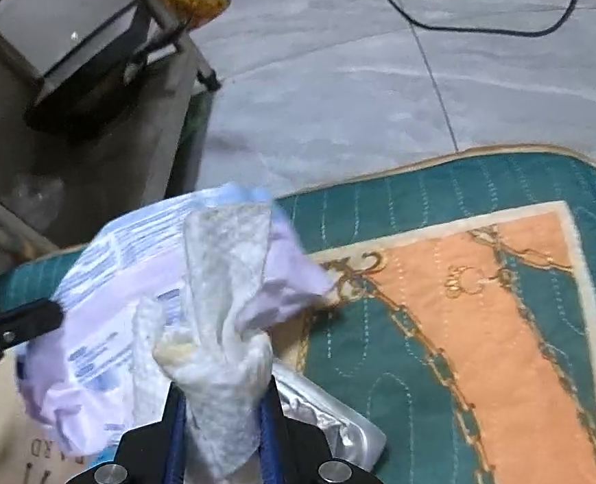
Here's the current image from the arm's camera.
Comparing the wadded white paper tissue seen at x=224, y=379 and point x=88, y=267, the more distant object is point x=88, y=267.
In this photo, of point x=251, y=409 and point x=575, y=234, the more distant one is point x=575, y=234.
Point x=260, y=429 sits 99 millimeters from the camera.
